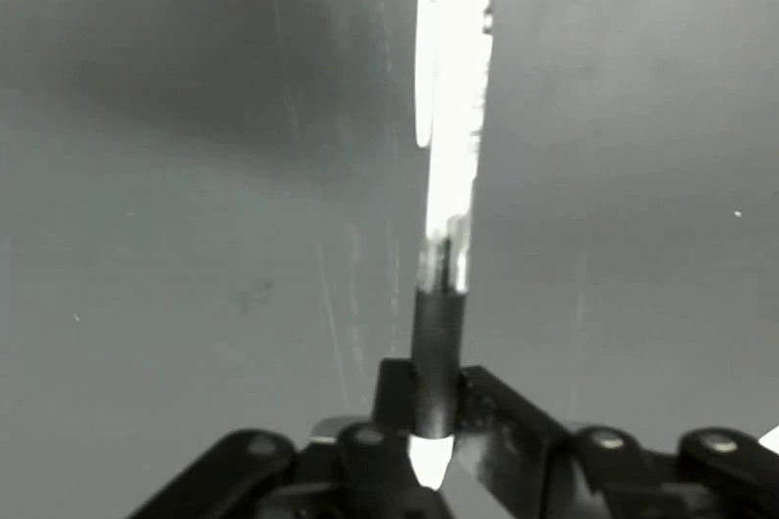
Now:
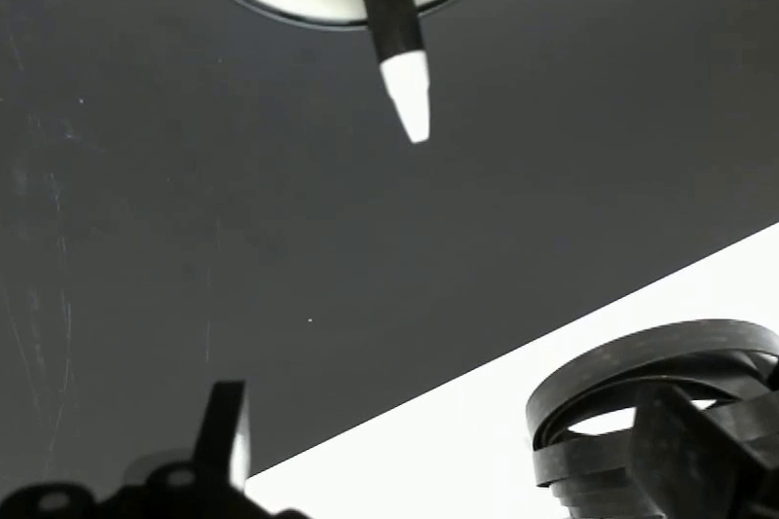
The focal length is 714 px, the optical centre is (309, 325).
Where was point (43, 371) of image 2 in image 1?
[365, 368]
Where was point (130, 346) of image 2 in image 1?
[477, 306]
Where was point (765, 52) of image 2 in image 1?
out of view
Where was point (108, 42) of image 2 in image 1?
out of view
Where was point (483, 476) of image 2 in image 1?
out of view
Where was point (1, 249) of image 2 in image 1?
[320, 159]
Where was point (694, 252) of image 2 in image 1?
out of view
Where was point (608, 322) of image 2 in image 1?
out of view
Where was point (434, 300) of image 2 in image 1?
out of view
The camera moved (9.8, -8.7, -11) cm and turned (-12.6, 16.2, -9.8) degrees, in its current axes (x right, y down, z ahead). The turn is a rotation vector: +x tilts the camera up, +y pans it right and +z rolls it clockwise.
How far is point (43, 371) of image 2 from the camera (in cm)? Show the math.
Match in image 1: (365, 368)
Lens distortion: small
With the camera's turn undone = (365, 368) rotated by (12.6, -16.2, 9.8) degrees = (166, 200)
Disparity in y = 200 - 371 = -171 px
Pixels from centre = 200 - 325 = -125 px
Depth = (focal length · move down - pixels from centre · move ahead) / disparity = (714 · (-8.7) - (-125) · (-11)) / (-171) = (-6211.8 - 1375) / (-171) = -7586.8 / (-171) = 44.4 cm
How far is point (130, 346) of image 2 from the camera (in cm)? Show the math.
Match in image 1: (477, 306)
Lens distortion: small
With the camera's turn undone = (477, 306) rotated by (12.6, -16.2, 9.8) degrees = (288, 160)
Disparity in y = 160 - 346 = -186 px
Pixels from centre = 160 - 325 = -165 px
Depth = (focal length · move down - pixels from centre · move ahead) / disparity = (714 · (-8.7) - (-165) · (-11)) / (-186) = (-6211.8 - 1815) / (-186) = -8026.8 / (-186) = 43.2 cm
